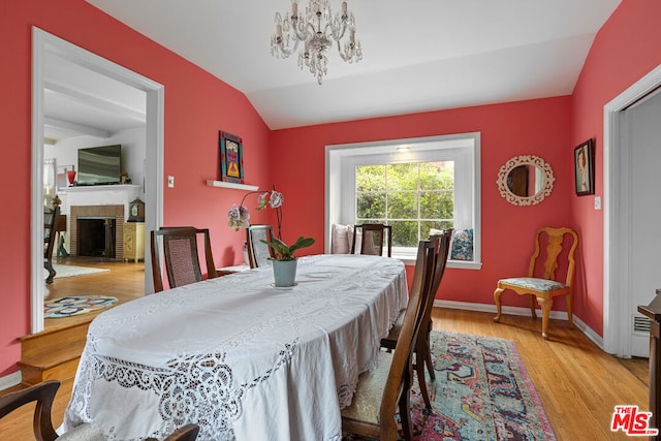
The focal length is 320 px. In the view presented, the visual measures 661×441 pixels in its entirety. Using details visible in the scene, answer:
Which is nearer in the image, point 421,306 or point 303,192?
point 421,306

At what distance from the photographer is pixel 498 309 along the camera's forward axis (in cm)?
325

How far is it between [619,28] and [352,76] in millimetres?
2230

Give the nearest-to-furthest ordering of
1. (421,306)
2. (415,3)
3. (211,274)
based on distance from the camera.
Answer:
(421,306), (211,274), (415,3)

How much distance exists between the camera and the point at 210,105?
3529 mm

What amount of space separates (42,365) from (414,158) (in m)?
4.06

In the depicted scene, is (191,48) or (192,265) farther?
(191,48)

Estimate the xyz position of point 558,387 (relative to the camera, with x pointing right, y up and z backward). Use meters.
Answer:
(1.44, -1.06, -2.01)

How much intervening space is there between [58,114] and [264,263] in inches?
205

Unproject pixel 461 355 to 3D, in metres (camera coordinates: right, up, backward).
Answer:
(1.01, -1.04, -2.46)

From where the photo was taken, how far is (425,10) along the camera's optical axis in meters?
2.55

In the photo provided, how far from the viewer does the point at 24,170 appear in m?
2.06

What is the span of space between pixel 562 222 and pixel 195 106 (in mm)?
4039

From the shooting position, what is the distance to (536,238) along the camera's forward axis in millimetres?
3381

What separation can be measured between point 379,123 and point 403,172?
2.41 ft

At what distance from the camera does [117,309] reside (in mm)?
1208

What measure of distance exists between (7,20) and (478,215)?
4.21 meters

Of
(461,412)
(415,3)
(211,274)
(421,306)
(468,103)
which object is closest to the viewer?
(421,306)

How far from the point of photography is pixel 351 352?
1.05 m

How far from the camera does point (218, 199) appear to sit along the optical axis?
3.67 metres

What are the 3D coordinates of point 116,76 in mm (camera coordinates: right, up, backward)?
(-1738, 1165, -2590)

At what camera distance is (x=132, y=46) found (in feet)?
8.78

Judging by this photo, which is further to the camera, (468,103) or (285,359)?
(468,103)
